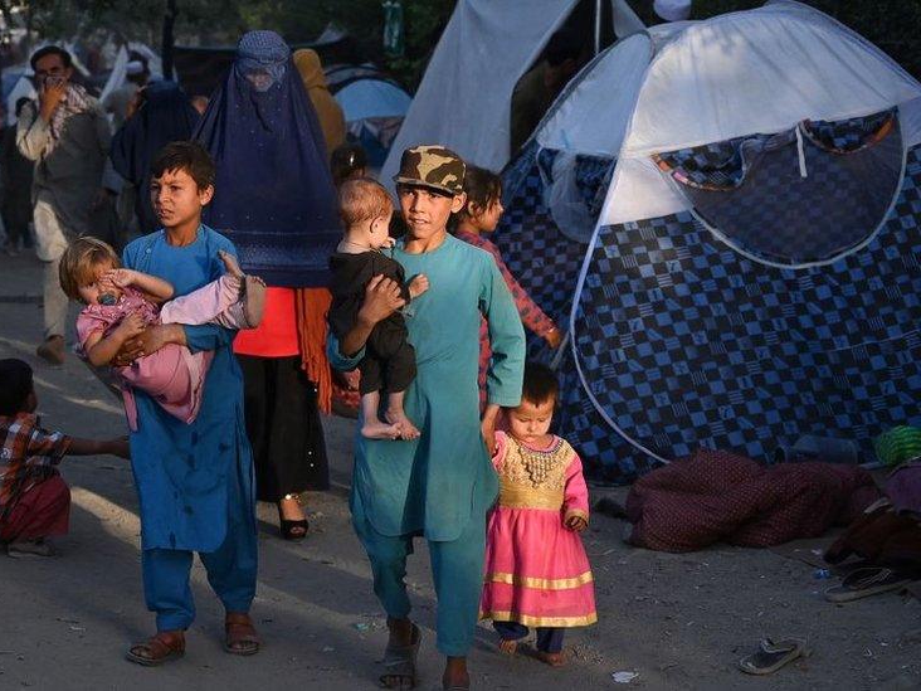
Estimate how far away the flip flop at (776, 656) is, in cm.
498.8
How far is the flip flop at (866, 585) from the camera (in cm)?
557.8
